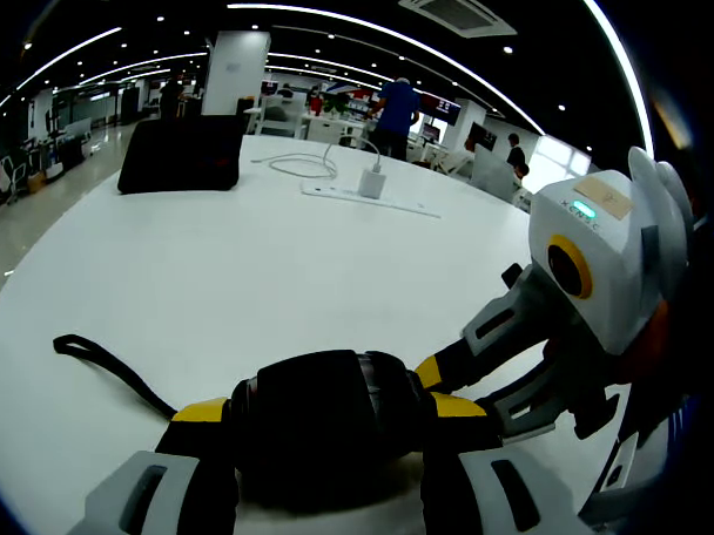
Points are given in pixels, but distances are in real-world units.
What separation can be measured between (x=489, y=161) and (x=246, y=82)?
5.055 meters

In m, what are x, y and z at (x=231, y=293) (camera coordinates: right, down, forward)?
(-0.108, 0.022, 0.195)

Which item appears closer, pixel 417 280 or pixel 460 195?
pixel 417 280

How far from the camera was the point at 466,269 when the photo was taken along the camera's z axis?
0.359m

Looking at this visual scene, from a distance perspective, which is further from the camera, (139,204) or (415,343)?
(139,204)

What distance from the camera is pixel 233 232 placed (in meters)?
0.265

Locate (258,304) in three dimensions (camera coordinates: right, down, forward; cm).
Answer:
(-8.2, 3.1, 19.6)

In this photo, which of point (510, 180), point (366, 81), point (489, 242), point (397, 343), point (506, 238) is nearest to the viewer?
point (397, 343)

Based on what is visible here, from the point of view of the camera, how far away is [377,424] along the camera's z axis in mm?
67

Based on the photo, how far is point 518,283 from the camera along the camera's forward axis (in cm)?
13.5

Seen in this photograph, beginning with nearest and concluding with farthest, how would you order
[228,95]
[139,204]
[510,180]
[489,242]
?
[139,204], [489,242], [510,180], [228,95]

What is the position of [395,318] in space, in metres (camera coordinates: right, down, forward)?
(0.036, 0.048, 0.229)

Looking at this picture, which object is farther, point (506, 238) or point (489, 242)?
point (506, 238)

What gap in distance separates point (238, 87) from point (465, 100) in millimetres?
5466

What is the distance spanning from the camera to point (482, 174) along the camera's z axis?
4.309ft

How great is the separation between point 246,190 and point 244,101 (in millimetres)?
5119

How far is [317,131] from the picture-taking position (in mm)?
2860

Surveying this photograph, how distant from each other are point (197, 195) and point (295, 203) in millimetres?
159

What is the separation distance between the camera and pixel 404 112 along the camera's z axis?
2.441m

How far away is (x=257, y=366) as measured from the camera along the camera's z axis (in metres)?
0.152

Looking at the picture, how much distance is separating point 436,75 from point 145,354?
22.840 ft

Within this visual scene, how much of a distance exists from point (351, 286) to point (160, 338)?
0.596 ft

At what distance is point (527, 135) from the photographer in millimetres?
4612
